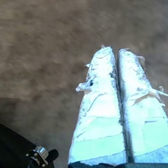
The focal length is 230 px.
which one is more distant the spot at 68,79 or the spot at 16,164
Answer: The spot at 68,79.
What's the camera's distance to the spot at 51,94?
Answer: Around 56.2 centimeters.
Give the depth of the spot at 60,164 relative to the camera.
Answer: Around 59.7 centimeters.
